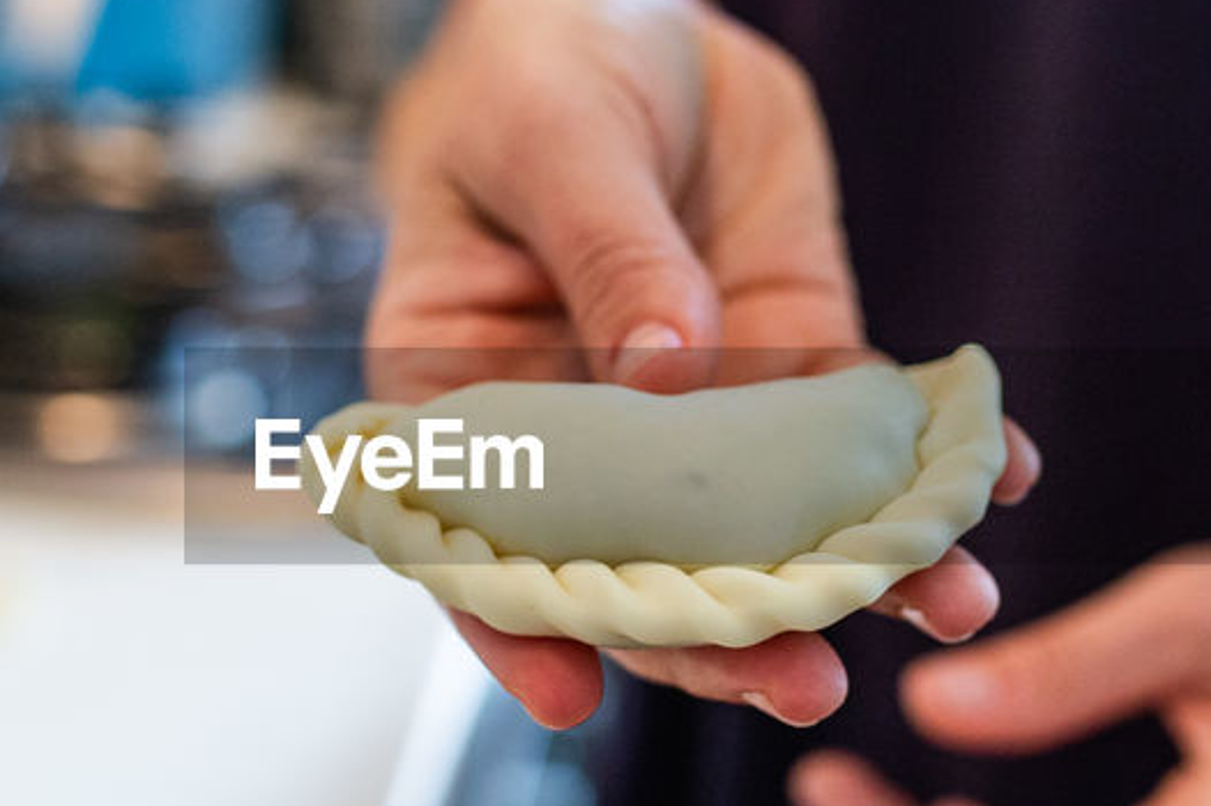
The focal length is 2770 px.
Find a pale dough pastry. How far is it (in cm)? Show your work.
Pixel: (689, 500)
Opposite edges: (341, 530), (1002, 470)
Size in pixels = sqrt((1002 - 341)^2 + (530 - 470)^2) = 664 px
Actual size ≈ 12.0 cm
Distance = focal length * actual size / size in pixels = 2770 * 12.0 / 664 = 50.1 cm
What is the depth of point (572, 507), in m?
0.503
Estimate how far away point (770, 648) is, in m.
0.497
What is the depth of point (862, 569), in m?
0.492
